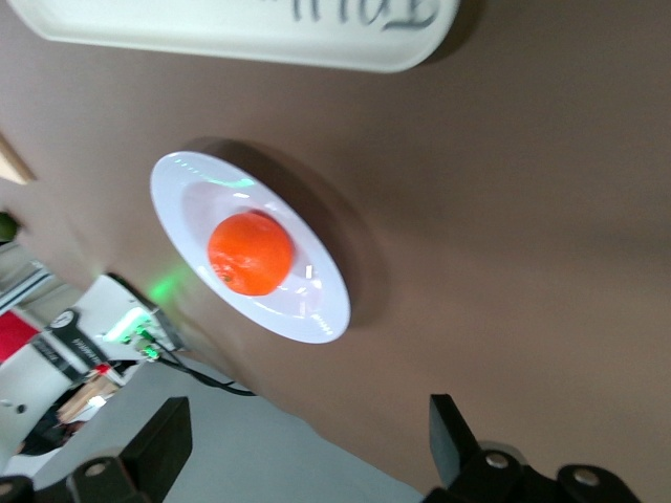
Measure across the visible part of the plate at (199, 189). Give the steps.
Real size ~ 20.9 cm
Edges: (161, 159), (338, 336)
Size in the image = sqrt((338 - 161)**2 + (336 - 159)**2) = 250 px
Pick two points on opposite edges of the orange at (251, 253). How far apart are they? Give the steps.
Real size ~ 7.0 cm
Edges: (221, 223), (280, 282)
Size in the image = sqrt((280 - 221)**2 + (282 - 223)**2) = 83 px
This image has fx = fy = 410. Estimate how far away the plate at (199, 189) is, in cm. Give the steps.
Depth = focal length * real size / size in the image = 410 * 20.9 / 250 = 34.3 cm
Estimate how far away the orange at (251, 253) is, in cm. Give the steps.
Depth = focal length * real size / size in the image = 410 * 7.0 / 83 = 34.6 cm
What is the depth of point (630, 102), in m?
0.16
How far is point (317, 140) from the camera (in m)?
0.27
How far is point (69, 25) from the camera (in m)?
0.33
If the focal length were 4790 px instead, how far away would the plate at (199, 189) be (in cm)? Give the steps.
Depth = focal length * real size / size in the image = 4790 * 20.9 / 250 = 400.4 cm
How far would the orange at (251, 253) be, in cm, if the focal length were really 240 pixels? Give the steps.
Depth = focal length * real size / size in the image = 240 * 7.0 / 83 = 20.2 cm
